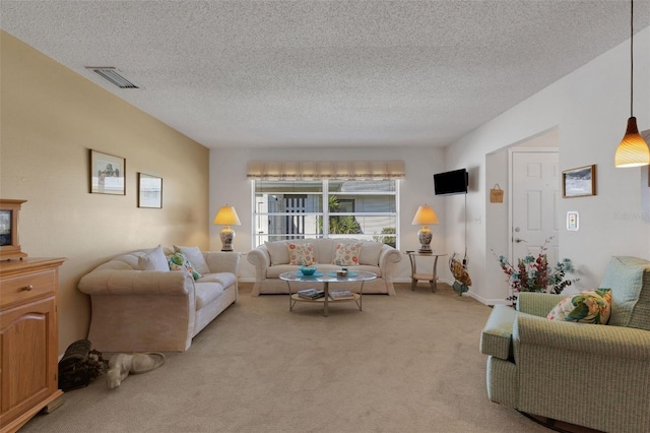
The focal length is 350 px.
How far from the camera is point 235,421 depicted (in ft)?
6.84

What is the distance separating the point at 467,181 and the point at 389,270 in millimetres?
1802

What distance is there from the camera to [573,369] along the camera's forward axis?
1933 mm

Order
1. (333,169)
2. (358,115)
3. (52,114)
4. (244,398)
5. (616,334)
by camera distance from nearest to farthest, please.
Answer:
(616,334) < (244,398) < (52,114) < (358,115) < (333,169)

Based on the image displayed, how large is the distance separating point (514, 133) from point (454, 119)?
32.1 inches

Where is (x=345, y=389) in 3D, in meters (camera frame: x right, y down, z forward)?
(0.15, 1.21, 2.46)

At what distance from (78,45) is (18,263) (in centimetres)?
170

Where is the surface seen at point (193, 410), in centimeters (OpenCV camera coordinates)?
(-82, 121, 221)

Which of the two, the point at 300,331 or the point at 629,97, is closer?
the point at 629,97

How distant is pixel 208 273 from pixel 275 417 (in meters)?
2.86

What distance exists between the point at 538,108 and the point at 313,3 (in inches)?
109

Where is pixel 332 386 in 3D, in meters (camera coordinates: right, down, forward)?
(0.05, 1.21, 2.50)

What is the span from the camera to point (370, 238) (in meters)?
6.75

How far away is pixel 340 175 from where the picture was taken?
6480 mm

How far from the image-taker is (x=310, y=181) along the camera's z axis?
666cm

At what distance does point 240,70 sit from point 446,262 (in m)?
4.94

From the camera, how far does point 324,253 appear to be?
6.02 m

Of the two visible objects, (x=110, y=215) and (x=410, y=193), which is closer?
(x=110, y=215)

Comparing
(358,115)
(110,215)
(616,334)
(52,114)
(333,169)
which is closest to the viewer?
(616,334)

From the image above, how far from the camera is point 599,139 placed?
2865mm

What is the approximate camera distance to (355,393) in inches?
94.5

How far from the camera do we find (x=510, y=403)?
6.85 feet

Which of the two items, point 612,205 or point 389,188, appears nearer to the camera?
point 612,205
